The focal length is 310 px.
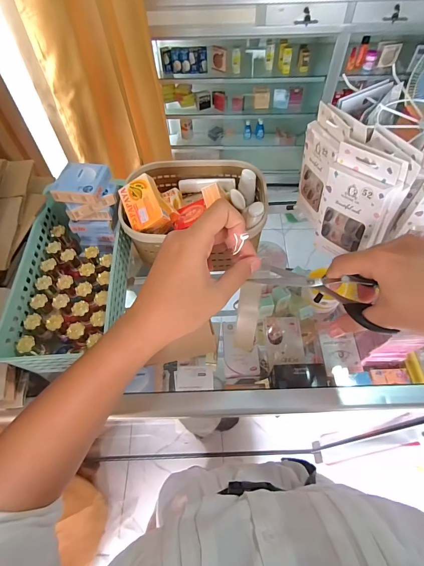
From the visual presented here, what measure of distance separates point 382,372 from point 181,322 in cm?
48.9

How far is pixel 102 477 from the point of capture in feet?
4.13

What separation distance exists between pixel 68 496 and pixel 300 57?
2.05 meters

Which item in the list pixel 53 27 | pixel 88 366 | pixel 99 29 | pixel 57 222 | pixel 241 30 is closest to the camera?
pixel 88 366

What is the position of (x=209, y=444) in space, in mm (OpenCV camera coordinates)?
(-11, 670, 1293)

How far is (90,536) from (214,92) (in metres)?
2.01

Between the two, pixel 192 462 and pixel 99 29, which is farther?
pixel 192 462

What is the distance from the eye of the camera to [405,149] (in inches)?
12.28

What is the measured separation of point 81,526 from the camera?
3.501 ft

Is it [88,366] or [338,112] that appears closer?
[88,366]

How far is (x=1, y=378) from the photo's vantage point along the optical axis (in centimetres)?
38.2

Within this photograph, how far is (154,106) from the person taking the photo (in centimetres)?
129.9

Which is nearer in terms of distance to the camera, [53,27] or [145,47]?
[53,27]

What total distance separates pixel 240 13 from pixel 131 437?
1868 mm

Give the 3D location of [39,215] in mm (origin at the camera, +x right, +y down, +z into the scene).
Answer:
(-264, -104, 476)

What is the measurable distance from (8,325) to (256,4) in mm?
1568

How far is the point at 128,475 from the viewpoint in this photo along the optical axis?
127.0 centimetres

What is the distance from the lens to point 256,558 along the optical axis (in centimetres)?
22.8

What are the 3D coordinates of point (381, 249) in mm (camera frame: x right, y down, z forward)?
(145, -29, 266)

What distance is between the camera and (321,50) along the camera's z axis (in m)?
1.56

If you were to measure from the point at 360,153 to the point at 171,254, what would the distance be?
0.712 ft

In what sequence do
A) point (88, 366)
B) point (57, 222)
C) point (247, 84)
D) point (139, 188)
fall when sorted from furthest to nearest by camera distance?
point (247, 84) → point (57, 222) → point (139, 188) → point (88, 366)

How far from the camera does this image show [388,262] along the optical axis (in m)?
0.26
